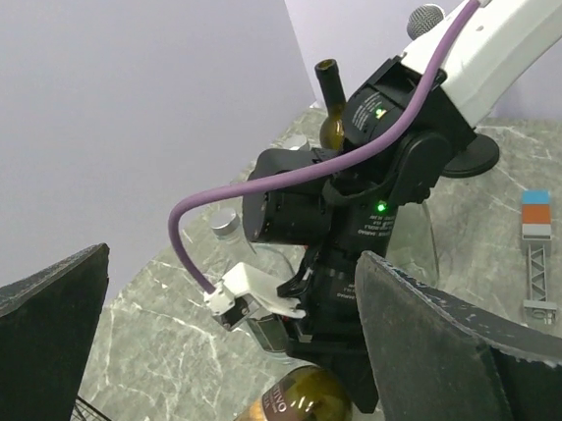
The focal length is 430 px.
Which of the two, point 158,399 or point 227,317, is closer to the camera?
point 227,317

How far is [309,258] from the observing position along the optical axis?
0.355m

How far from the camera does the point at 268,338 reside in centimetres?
53.9

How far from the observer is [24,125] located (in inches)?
24.98

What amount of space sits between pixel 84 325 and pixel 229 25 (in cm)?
87.4

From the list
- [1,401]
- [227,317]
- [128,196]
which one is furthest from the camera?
[128,196]

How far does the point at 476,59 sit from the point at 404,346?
0.762 feet

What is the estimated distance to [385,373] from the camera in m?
0.119

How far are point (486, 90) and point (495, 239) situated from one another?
39.5 cm

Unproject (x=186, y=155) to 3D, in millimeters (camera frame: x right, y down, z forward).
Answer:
(-198, -115, 872)

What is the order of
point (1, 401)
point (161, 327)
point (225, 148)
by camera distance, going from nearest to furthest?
1. point (1, 401)
2. point (161, 327)
3. point (225, 148)

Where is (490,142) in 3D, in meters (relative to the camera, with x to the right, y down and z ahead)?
(0.363, -0.118, 0.763)

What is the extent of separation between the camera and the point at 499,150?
746mm

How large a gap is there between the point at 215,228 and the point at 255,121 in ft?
1.912

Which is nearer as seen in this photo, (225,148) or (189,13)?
(189,13)

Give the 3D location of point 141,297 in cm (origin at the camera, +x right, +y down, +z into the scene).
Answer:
(-26.1, 16.4, 77.8)

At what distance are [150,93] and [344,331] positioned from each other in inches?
24.34

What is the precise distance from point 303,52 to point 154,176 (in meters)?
0.503

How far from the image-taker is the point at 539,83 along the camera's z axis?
2.590 feet

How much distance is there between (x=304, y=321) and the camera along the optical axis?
34.0 cm

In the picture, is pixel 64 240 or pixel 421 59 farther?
pixel 64 240

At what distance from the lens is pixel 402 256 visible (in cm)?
54.6

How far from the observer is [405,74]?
11.98 inches
